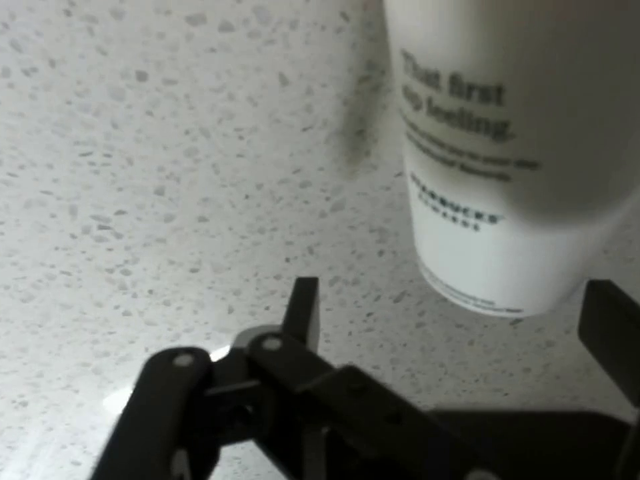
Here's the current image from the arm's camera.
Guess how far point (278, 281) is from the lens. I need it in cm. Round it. 19 cm
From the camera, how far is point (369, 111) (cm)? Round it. 15 cm
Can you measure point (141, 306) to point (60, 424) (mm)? 86 mm
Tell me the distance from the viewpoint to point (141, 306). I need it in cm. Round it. 19 cm
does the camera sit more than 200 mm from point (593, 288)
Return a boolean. false
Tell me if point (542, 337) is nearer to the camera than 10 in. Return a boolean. true
